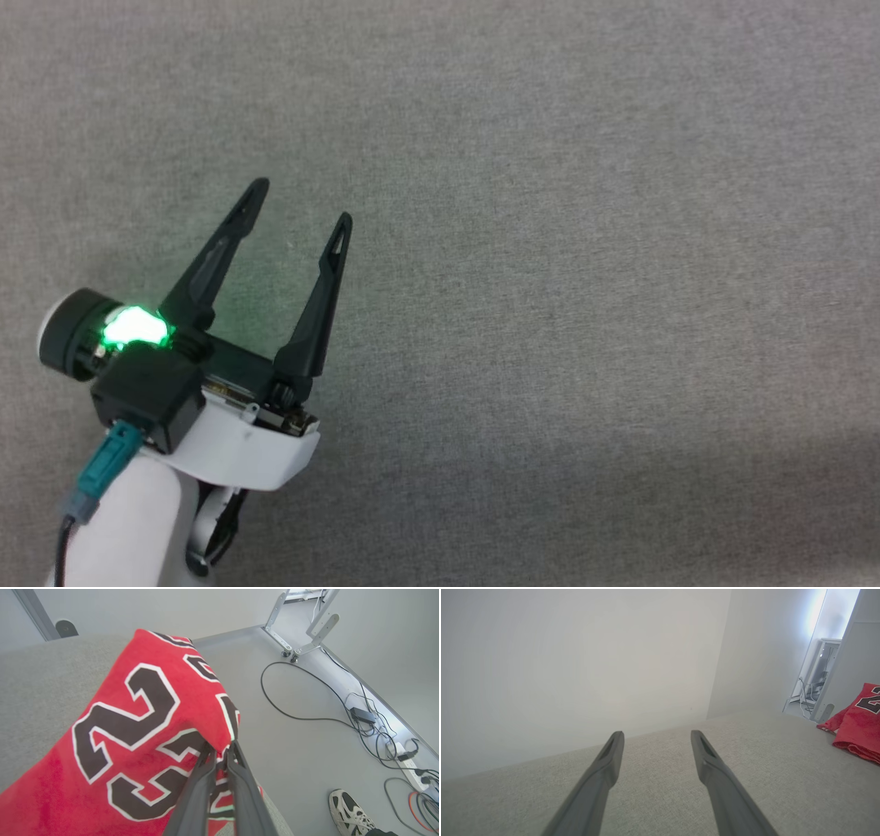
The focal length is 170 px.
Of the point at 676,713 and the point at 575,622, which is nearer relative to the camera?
the point at 575,622

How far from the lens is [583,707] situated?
43.6 cm

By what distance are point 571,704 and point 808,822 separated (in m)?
0.469

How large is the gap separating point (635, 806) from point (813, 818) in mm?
189

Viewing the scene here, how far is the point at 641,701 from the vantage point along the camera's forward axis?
1.745ft

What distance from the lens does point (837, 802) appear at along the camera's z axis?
0.194 meters

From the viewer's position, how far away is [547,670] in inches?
14.43

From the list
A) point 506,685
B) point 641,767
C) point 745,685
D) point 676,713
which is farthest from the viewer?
point 745,685

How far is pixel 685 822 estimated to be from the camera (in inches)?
6.28

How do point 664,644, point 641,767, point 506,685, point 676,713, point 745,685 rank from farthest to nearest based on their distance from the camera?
point 745,685 > point 676,713 > point 664,644 > point 506,685 > point 641,767

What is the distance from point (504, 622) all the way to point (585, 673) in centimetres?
17.2

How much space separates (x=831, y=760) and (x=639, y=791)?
0.327 m

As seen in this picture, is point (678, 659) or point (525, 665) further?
point (678, 659)

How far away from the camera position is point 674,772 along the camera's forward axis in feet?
0.736

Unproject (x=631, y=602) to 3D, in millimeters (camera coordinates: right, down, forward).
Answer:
(-75, -257, 417)

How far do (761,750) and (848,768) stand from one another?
0.454 ft

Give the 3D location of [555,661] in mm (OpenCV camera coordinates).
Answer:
(-236, -100, 370)

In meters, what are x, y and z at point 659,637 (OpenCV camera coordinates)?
(-0.007, -0.200, 0.493)

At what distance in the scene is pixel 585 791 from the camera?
6.3 centimetres

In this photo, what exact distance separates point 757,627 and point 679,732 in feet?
2.221

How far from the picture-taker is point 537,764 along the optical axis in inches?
9.49

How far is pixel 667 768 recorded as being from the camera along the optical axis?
0.763ft

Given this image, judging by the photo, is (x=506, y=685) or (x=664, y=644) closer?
(x=506, y=685)
